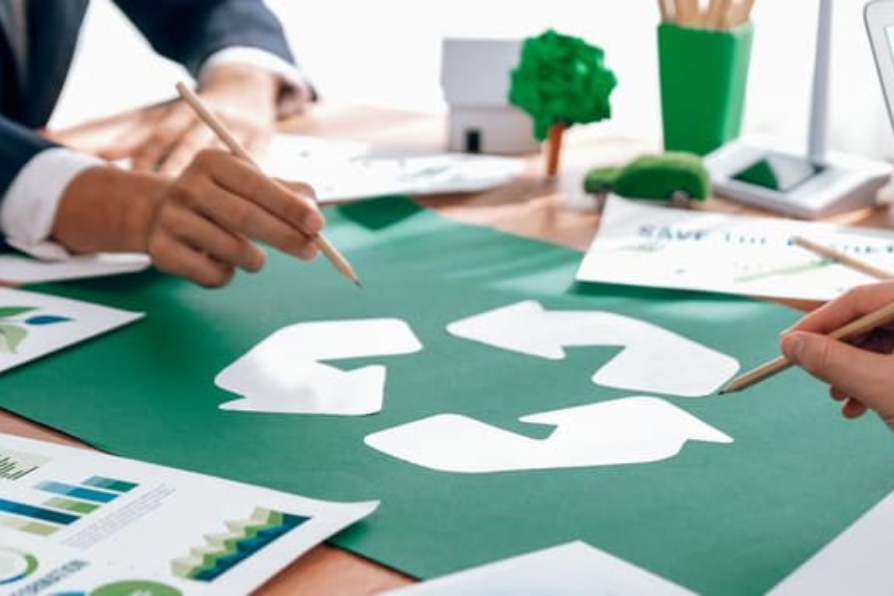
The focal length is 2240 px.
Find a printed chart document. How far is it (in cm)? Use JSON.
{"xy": [738, 254], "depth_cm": 170.9}
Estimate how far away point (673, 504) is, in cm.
127.5
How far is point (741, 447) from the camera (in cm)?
135.1
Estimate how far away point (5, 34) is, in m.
2.076
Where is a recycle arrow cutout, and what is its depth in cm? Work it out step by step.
Pixel: (470, 438)
Opposite edges: (220, 377), (710, 392)
Size in the image = sqrt((710 - 220)^2 + (392 - 377)^2) = 490 px
True size: about 31.7 cm
Depth = focal length * true size / size in the image = 2240 * 31.7 / 490 = 144.9 cm
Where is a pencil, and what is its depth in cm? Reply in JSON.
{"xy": [862, 324], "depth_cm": 124.8}
